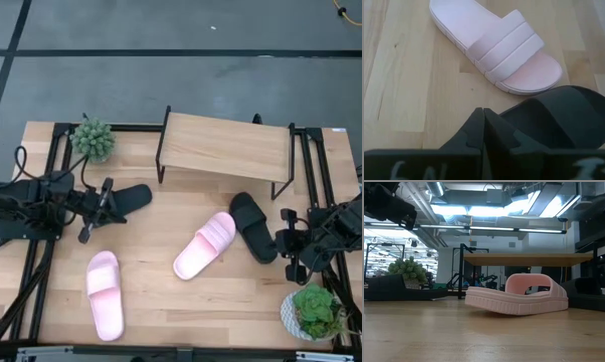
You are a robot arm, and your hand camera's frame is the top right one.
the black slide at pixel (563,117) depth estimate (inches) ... 7.2
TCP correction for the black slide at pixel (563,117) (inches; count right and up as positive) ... +3.8, -1.5
